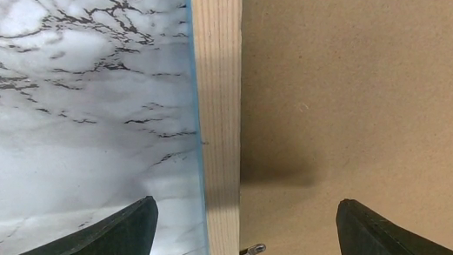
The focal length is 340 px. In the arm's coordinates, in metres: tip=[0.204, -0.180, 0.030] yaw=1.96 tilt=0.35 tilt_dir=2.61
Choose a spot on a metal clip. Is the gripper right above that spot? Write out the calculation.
Metal clip: at (246, 254)
Going straight down, the gripper lands at: (244, 197)
Offset right in the picture ~ 0.001 m
Offset up in the picture ~ -0.055 m
Picture right, in the arm's axes = (cos(yaw), sin(yaw)) = (cos(1.96), sin(1.96)) = (-0.379, 0.925)
Picture up, in the arm's axes = (-sin(yaw), cos(yaw)) = (-0.925, -0.379)
Move = offset right * picture right + offset up * picture up = 0.001 * (-0.379, 0.925) + (-0.055) * (-0.925, -0.379) = (0.050, 0.022) m
New position = tip + move = (0.204, -0.180) + (0.050, 0.022) = (0.254, -0.158) m
Distance to move = sqrt(0.050**2 + 0.022**2) = 0.055 m
Lined up (within 0.02 m)? 0.055 >= 0.02, so no
